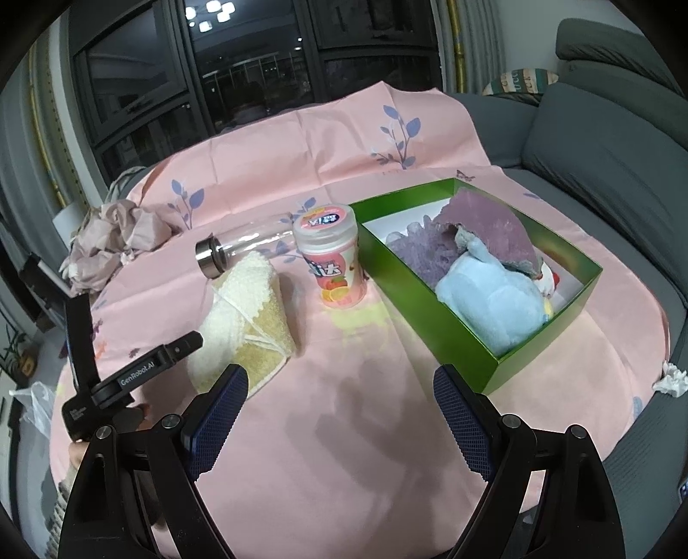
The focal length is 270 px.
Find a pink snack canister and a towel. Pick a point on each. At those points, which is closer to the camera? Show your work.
Pink snack canister: pixel (326, 233), depth ≈ 24.2 cm
Towel: pixel (244, 329), depth ≈ 27.5 cm
Compare the depths: 24.2 < 27.5
Answer: pink snack canister
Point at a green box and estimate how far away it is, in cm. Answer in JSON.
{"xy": [450, 340], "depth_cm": 19.8}
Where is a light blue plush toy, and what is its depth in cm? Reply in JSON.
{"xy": [498, 301], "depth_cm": 17.5}
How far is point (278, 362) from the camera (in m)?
0.265
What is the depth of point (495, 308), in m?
0.174
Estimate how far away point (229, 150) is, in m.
0.567
